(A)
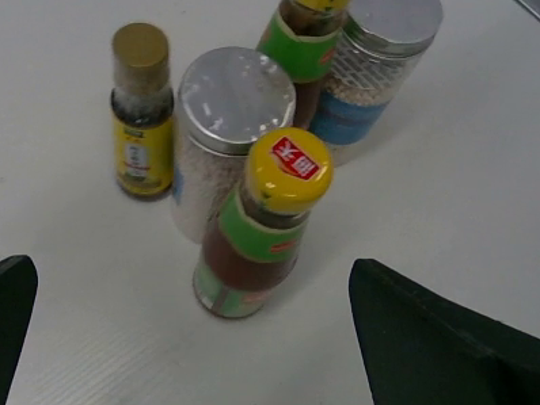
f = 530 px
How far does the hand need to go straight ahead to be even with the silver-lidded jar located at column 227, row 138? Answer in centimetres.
10.1
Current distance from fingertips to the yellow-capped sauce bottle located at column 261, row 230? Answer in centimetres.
7.9
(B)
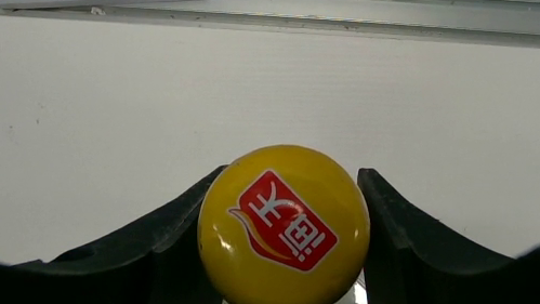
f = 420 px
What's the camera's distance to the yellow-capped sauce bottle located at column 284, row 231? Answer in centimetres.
8.8
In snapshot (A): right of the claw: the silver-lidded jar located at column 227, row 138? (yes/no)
yes
